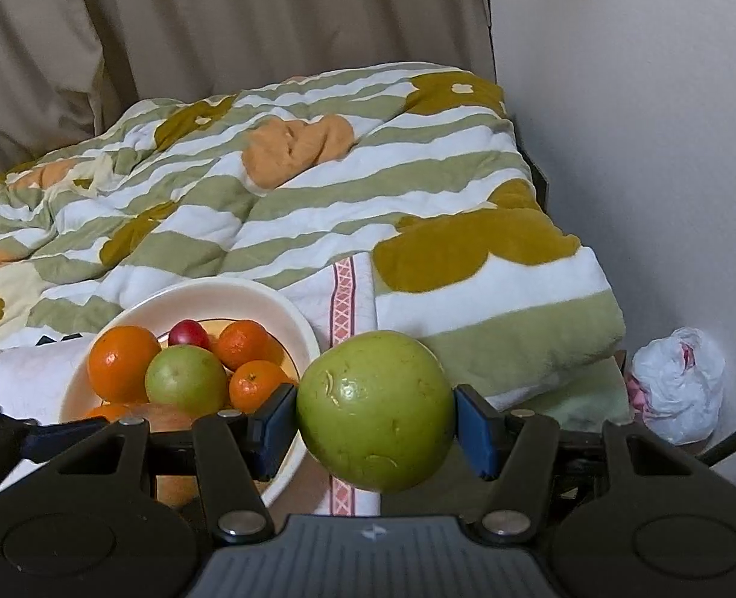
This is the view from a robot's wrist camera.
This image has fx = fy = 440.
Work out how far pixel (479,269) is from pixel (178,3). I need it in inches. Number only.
48.5
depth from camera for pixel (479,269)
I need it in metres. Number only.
0.441
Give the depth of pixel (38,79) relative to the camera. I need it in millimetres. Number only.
1023
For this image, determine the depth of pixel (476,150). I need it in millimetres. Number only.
717
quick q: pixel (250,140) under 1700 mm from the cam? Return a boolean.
True
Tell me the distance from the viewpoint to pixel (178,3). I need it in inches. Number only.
40.8
